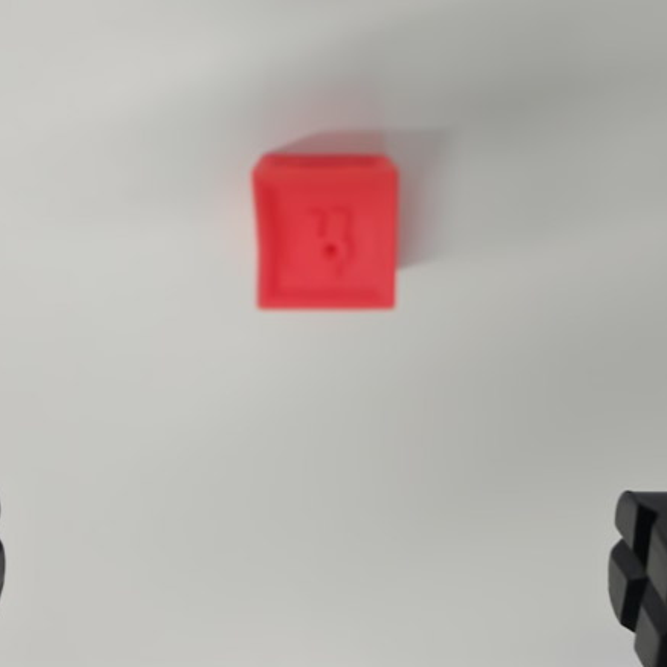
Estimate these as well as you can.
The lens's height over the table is 0.337 m.
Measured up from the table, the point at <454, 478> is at 0.000 m.
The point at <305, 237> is 0.050 m above the table.
